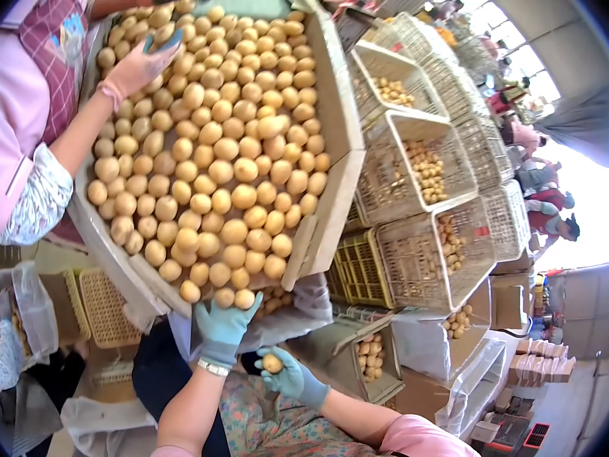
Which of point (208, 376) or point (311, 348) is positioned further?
point (311, 348)

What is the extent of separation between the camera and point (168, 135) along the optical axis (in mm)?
394

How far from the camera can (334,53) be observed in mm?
433

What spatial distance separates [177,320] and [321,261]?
381 mm

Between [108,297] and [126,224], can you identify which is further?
[108,297]

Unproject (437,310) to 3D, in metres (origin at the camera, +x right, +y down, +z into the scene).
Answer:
(0.462, 0.278, 0.685)

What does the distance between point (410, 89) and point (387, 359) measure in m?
1.312

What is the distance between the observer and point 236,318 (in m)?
0.450

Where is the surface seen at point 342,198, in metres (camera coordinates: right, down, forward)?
(0.074, -0.059, 0.458)

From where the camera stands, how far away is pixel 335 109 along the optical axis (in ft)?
1.564

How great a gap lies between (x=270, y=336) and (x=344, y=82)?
26.44 inches

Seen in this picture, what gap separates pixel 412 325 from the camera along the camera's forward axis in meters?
0.766

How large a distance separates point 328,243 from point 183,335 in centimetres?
42.6

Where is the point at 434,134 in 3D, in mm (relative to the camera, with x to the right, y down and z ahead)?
(665, -479, 1000)

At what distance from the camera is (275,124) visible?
1.419 feet

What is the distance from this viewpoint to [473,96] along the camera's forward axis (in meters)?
0.835

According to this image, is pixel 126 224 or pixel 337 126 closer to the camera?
pixel 126 224

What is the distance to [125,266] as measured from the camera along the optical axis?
0.310 metres

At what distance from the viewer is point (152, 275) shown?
0.361 metres

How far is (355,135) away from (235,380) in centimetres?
70.6

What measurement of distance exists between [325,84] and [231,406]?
31.21 inches

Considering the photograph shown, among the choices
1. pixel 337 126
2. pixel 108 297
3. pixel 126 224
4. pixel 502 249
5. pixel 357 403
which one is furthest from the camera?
pixel 502 249

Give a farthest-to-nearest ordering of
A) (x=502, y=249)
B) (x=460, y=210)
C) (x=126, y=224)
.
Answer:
(x=460, y=210) > (x=502, y=249) > (x=126, y=224)
